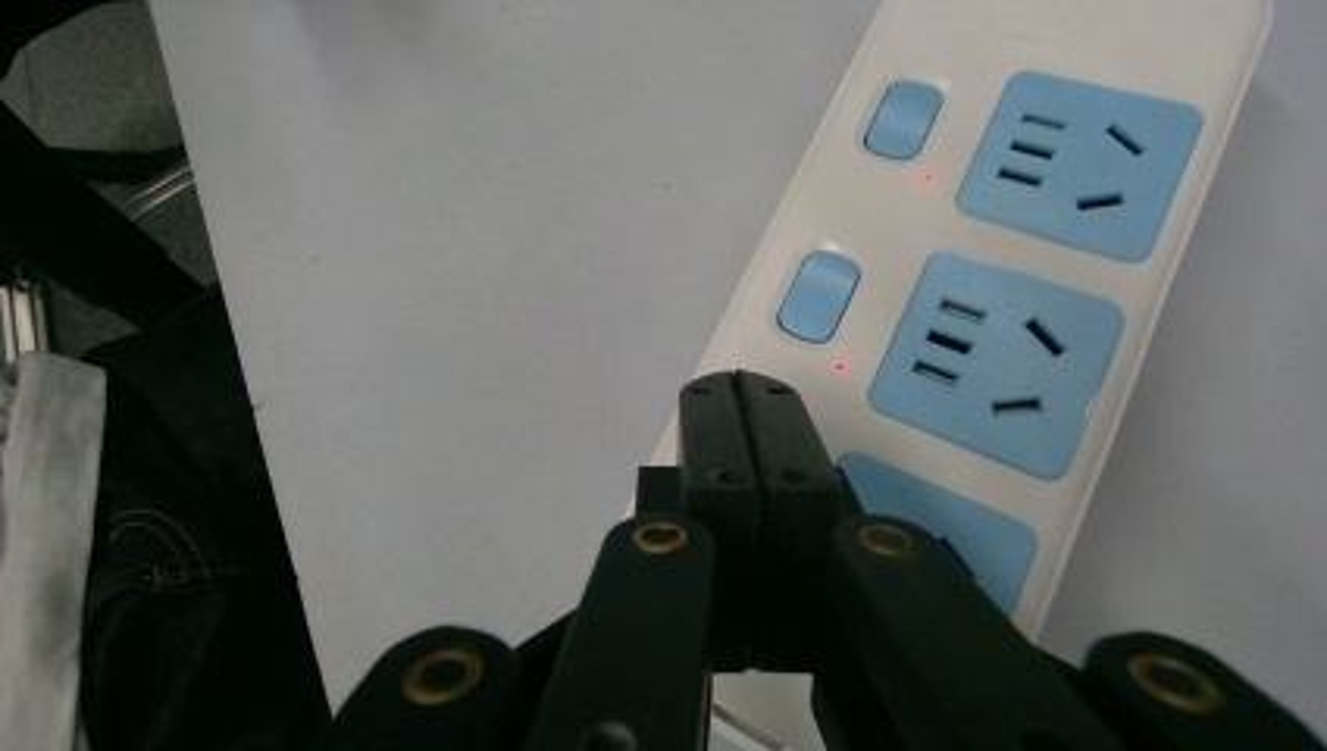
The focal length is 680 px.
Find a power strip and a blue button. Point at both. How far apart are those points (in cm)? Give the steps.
Power strip: pixel (952, 295), depth ≈ 12.4 cm
Blue button: pixel (909, 107), depth ≈ 13.8 cm
Gap across the image ≈ 4.0 cm
Depth gap = 13.8 - 12.4 = 1.4 cm
Total distance = √(gap across the image² + depth gap²) = √(4.0² + 1.4²) = 4.2 cm
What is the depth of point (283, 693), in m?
0.275
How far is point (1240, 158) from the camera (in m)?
0.147
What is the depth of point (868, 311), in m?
0.127
